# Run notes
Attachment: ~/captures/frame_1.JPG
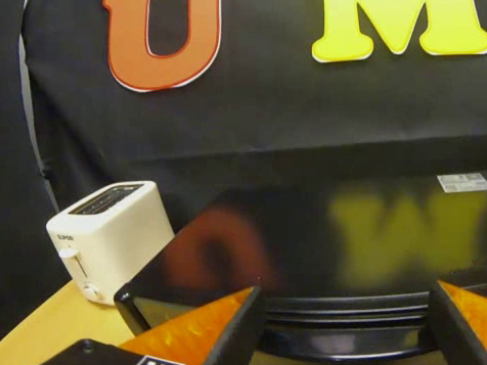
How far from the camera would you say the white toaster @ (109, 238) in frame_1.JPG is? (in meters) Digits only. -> 0.423
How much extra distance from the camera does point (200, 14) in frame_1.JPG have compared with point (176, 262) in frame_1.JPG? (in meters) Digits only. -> 0.346
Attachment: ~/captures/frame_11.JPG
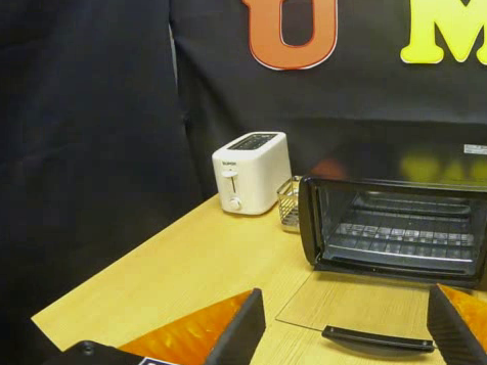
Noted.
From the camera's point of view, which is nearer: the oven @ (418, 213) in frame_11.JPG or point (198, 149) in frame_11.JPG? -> oven @ (418, 213) in frame_11.JPG
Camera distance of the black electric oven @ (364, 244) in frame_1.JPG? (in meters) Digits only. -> 0.192
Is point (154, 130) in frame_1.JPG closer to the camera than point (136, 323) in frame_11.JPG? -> Nope.
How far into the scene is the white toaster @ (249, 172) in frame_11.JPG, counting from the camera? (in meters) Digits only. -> 0.685
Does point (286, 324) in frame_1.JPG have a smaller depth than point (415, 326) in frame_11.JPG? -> Yep.
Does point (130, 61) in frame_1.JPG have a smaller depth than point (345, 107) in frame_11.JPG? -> Yep.
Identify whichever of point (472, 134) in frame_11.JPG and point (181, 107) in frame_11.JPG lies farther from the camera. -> point (181, 107) in frame_11.JPG
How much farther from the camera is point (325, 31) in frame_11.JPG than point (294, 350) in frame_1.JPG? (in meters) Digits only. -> 0.627
